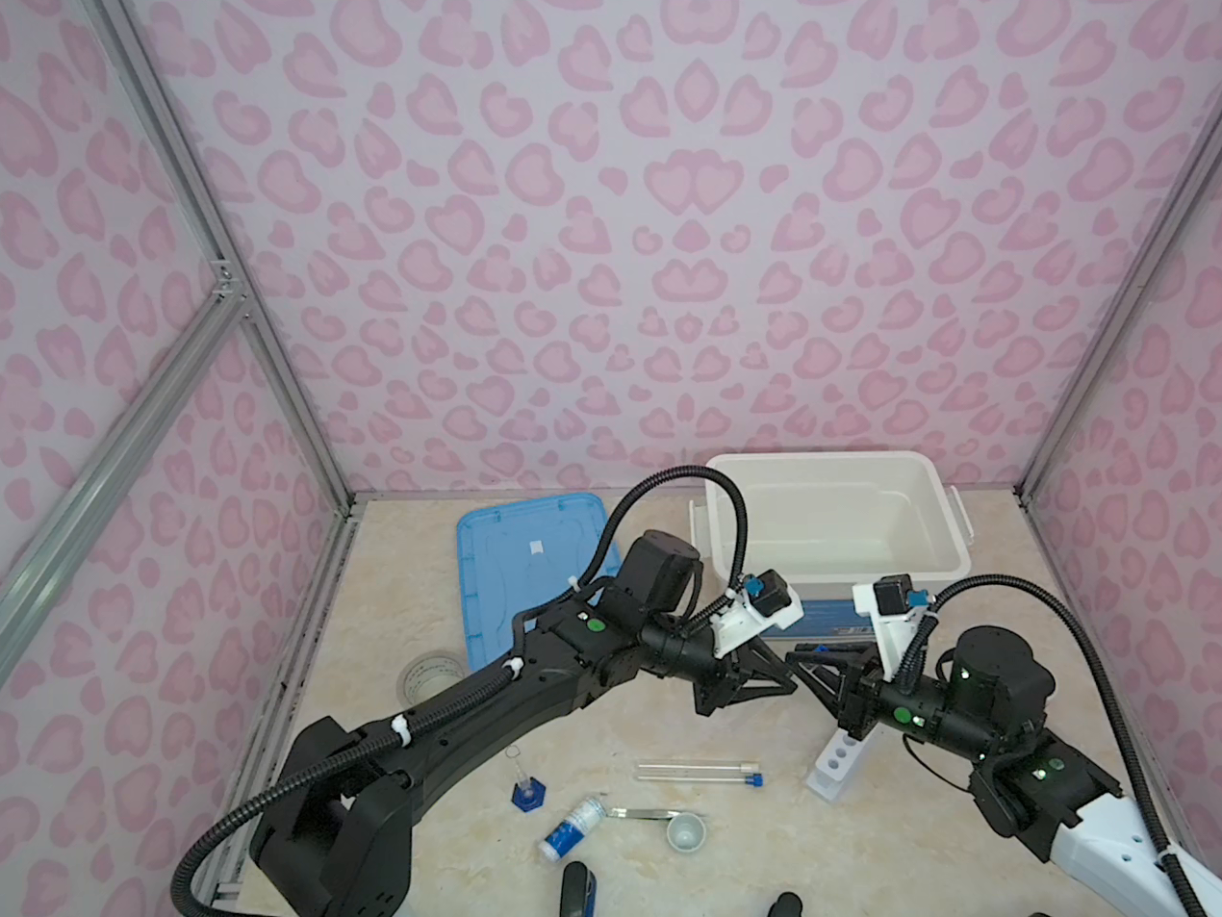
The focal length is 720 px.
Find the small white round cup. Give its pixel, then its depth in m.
(686, 832), 0.855 m
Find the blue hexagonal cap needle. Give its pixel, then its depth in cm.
(526, 794), 88.9 cm
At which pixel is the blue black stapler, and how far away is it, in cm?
(576, 913), 76.7 cm
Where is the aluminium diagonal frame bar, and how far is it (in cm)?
(199, 348), 84.0 cm
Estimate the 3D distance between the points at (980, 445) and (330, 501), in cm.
110.4
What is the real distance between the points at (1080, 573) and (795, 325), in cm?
60.8
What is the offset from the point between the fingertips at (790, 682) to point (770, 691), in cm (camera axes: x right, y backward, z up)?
-2.3, 1.2, -0.7
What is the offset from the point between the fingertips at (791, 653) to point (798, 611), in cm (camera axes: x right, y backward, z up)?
-0.6, 6.4, 4.8
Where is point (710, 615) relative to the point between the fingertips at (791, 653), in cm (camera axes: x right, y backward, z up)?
-9.0, 8.3, 4.6
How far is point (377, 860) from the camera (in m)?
0.441
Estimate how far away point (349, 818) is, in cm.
43.6
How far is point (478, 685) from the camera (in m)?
0.529
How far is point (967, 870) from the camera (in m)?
0.845
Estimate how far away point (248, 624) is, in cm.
101.6
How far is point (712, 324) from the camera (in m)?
1.036
